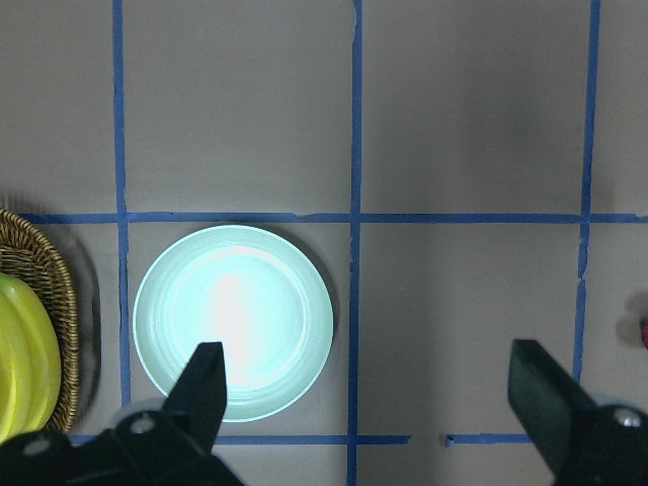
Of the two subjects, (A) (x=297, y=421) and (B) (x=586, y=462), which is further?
(A) (x=297, y=421)

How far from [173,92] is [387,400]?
38.7cm

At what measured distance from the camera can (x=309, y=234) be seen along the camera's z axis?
48.8 centimetres

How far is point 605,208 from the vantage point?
1.616 feet

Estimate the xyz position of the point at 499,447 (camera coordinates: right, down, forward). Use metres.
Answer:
(0.180, 0.222, 0.510)

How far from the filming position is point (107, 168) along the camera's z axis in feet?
1.57

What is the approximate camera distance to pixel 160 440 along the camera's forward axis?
9.7cm

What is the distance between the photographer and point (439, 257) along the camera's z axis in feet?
1.61

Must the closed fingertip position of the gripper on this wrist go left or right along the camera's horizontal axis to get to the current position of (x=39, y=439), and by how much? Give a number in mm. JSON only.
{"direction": "left", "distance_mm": 71}

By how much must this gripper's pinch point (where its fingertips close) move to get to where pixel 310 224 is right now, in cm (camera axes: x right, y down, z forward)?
(-3.4, -5.6, 32.8)

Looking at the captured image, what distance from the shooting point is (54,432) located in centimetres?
10.0

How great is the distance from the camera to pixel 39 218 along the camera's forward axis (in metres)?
0.48

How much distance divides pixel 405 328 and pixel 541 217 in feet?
0.60

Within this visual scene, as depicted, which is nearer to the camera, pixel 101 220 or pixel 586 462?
pixel 586 462

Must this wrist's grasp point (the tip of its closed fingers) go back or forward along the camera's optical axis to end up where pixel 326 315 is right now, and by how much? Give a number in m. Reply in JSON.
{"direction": "forward", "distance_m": 0.319}

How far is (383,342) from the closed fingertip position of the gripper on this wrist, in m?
0.35

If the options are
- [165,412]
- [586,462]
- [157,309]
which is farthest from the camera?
[157,309]

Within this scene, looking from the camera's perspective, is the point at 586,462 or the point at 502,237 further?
the point at 502,237

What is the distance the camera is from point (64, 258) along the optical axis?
48.5cm

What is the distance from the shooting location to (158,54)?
0.47 m

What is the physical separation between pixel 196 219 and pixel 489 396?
360 millimetres

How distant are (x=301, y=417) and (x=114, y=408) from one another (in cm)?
19.7

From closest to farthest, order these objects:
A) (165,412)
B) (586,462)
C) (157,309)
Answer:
(586,462) < (165,412) < (157,309)

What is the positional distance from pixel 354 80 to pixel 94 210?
0.969 feet

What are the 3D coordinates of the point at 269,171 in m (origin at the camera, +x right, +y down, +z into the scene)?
(-0.064, -0.071, 0.483)

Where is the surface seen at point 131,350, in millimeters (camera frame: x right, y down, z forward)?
(-210, 115, 494)

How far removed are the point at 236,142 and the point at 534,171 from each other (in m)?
0.31
